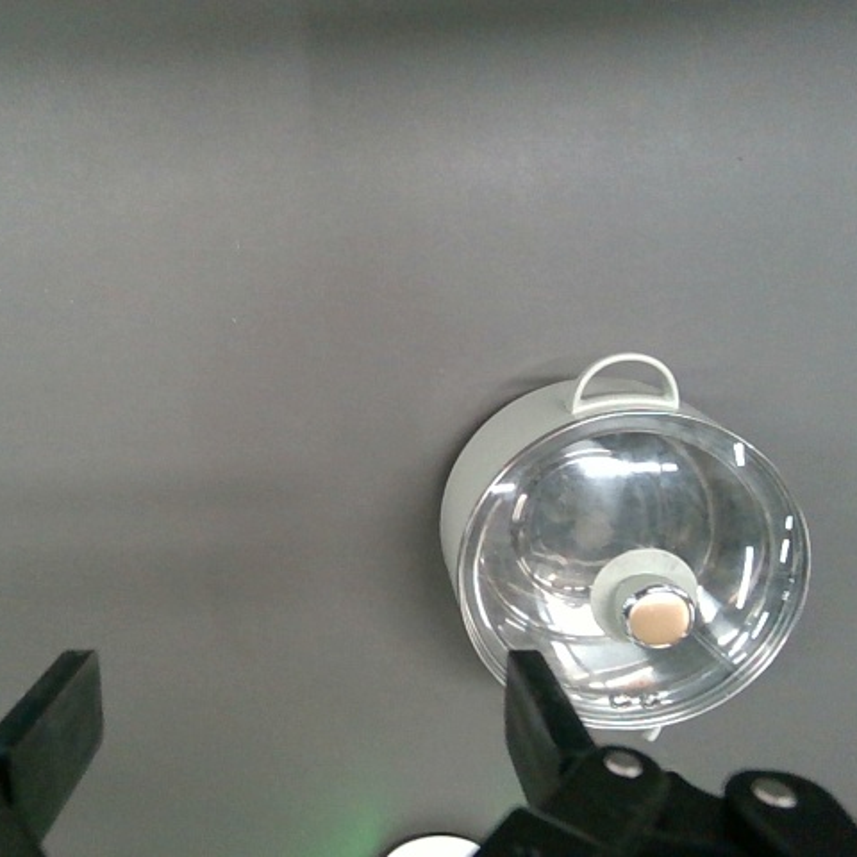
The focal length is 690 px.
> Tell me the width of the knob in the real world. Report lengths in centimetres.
4.3 cm
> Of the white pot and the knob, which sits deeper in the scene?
the white pot
